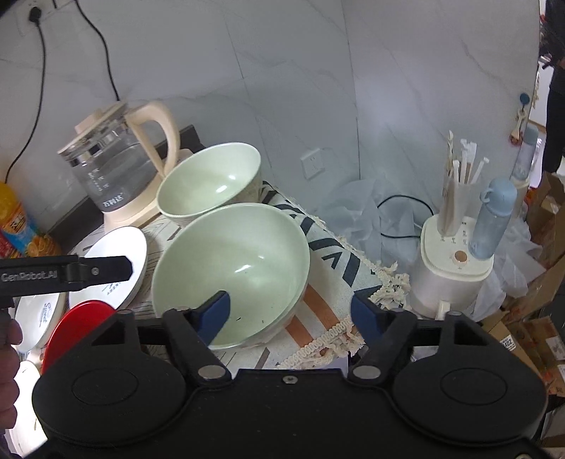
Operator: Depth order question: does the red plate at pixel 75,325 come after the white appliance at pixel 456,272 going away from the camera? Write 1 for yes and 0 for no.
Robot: 0
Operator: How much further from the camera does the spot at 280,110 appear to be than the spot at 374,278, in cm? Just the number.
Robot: 41.6
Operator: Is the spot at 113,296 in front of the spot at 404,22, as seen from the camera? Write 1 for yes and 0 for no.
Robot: 1
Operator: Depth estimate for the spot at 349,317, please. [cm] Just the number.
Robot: 24.8
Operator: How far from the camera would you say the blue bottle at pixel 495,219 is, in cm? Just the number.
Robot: 38.3
